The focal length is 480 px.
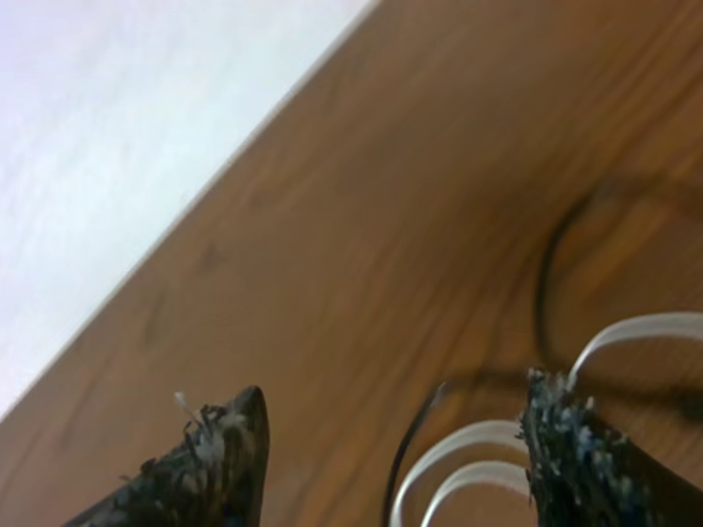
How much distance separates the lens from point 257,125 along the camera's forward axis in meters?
0.486

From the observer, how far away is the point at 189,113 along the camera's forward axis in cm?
44.7

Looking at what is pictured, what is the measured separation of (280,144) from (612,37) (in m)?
0.299

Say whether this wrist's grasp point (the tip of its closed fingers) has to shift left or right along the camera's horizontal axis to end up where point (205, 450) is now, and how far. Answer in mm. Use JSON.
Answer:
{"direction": "left", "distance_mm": 28}

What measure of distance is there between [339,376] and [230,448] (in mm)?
262

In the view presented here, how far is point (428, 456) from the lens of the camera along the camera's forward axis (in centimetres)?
27.9

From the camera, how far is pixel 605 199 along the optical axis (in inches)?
10.94

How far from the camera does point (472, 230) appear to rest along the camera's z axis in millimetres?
321

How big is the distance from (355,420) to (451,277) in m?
0.115

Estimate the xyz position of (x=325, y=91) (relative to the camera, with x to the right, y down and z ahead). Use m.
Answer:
(-0.024, -0.169, 0.467)

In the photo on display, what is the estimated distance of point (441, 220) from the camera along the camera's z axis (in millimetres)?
338

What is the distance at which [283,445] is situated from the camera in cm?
33.8

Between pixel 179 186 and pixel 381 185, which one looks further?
pixel 179 186

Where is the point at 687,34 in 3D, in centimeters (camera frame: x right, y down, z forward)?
(21.6, -14.8, 28.8)

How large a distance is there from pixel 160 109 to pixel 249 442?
412 millimetres

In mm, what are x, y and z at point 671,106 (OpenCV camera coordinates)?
(197, -97, 277)

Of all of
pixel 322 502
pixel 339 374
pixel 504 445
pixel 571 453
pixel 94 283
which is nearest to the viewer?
pixel 571 453

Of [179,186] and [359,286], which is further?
[179,186]

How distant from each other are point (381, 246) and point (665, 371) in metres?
0.199

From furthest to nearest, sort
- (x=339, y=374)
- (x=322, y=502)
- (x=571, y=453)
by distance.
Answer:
(x=339, y=374), (x=322, y=502), (x=571, y=453)

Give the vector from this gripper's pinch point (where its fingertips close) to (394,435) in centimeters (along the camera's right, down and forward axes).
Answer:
(2.1, 7.3, 20.1)

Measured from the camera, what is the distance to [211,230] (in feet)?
1.570

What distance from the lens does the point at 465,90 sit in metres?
0.373

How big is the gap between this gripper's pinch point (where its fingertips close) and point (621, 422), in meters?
0.194

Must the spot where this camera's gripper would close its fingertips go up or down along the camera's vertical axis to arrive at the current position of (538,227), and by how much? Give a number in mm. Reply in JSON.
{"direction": "up", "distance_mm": 57}

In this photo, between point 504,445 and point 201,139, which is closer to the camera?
point 504,445

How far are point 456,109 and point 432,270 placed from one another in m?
0.136
